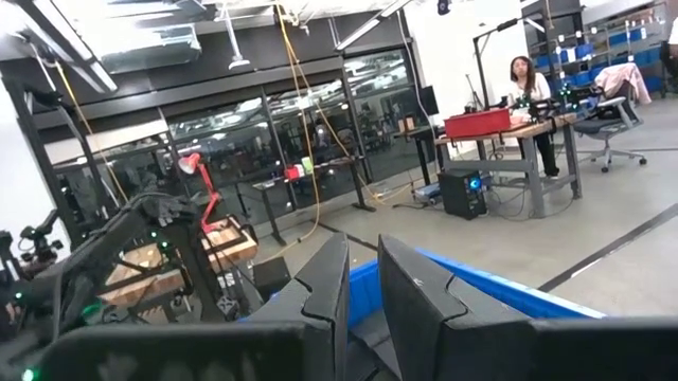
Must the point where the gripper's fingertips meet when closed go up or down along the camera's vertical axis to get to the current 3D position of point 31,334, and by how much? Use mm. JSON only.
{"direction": "down", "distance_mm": 159}

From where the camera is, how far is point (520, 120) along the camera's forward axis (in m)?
3.52

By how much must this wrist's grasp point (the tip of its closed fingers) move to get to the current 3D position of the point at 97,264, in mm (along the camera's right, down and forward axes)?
(-369, 95, 402)

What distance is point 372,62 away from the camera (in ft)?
18.63

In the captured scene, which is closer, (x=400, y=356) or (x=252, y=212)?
(x=400, y=356)

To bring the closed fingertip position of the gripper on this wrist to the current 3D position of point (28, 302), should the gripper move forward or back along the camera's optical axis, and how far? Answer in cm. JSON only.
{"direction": "forward", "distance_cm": 32.6}

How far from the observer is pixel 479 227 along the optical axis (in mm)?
3548

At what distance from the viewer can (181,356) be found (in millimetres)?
34

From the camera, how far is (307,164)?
4.96 m

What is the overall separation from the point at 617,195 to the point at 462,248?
1734 mm

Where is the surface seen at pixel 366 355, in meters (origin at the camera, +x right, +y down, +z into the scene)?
(0.048, 0.281, 0.578)

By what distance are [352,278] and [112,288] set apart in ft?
5.37

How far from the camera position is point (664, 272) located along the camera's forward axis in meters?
2.17

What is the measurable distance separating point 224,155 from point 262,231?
1.27m

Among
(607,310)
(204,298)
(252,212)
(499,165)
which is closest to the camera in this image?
(204,298)

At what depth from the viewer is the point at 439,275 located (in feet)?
0.25

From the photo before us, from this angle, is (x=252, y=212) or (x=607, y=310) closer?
(x=607, y=310)

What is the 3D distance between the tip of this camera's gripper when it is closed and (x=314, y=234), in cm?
464.4

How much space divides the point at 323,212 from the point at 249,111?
194.1 cm

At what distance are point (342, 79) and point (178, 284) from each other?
4.54 m

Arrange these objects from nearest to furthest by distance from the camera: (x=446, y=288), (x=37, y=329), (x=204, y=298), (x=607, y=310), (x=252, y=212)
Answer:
(x=446, y=288), (x=37, y=329), (x=204, y=298), (x=607, y=310), (x=252, y=212)

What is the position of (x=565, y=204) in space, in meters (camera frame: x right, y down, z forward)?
(2.339, 0.172, 3.511)

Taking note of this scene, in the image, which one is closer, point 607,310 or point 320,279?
point 320,279

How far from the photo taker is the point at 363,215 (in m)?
4.93

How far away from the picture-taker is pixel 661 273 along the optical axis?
2171 mm

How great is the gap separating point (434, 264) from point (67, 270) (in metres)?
0.57

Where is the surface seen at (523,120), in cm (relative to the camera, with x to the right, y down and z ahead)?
(191.2, -69.9, 351.5)
